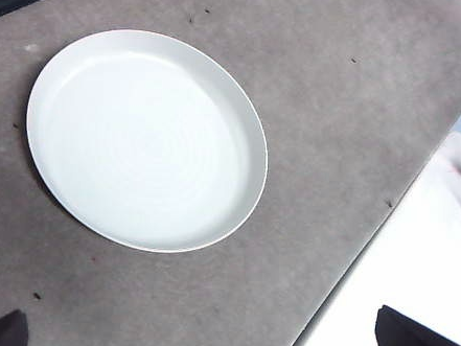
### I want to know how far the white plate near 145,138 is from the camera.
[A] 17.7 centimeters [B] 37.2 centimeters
[B]

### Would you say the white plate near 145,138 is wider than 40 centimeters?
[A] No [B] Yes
[A]

